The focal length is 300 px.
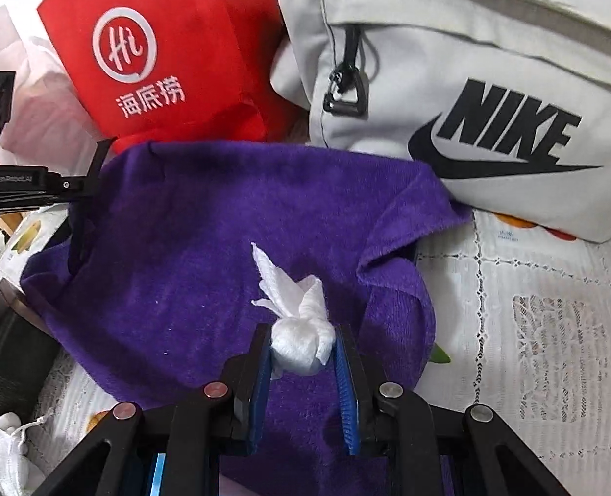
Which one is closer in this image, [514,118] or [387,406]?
[387,406]

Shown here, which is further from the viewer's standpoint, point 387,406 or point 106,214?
point 106,214

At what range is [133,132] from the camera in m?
0.289

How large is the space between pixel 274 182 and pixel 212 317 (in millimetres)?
120

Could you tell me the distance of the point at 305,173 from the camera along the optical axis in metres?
0.227

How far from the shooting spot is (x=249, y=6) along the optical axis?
0.643ft

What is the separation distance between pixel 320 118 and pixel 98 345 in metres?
0.232

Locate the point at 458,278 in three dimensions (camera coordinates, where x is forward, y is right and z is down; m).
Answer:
(0.170, 0.095, 0.019)

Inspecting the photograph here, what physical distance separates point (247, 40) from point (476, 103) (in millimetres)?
185

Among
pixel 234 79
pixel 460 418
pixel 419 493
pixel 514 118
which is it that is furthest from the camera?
pixel 234 79

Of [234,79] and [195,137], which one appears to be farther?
[195,137]

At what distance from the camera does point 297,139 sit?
0.298 metres

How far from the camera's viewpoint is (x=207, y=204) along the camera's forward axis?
252mm

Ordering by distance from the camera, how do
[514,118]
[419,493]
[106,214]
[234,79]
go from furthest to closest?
[106,214], [234,79], [514,118], [419,493]

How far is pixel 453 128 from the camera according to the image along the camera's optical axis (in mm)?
155

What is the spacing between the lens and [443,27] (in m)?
0.126

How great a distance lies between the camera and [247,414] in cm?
6.6

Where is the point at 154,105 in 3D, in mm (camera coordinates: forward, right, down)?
(253, -152, -145)

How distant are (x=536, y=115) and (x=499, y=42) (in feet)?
0.159

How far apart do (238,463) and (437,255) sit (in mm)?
165

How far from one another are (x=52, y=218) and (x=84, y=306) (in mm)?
240

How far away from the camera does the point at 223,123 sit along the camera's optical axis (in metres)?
0.259

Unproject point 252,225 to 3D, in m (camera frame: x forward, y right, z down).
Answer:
(0.224, -0.040, -0.017)
